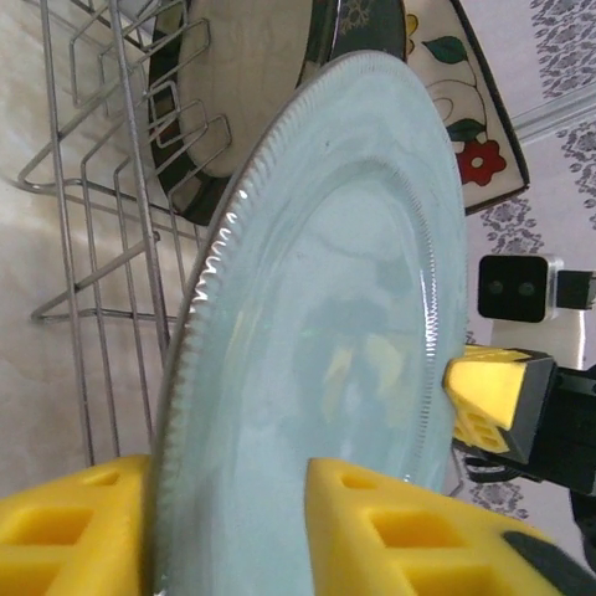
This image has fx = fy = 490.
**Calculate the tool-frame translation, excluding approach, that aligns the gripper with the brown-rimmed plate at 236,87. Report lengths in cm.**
Right: 0.3 centimeters and up: 5.8 centimeters.

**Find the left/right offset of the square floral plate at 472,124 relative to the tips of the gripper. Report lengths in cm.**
Right: 19.1 centimeters.

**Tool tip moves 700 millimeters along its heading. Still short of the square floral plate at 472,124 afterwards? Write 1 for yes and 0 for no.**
0

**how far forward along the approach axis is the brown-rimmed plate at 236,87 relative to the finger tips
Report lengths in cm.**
27.8 centimeters.

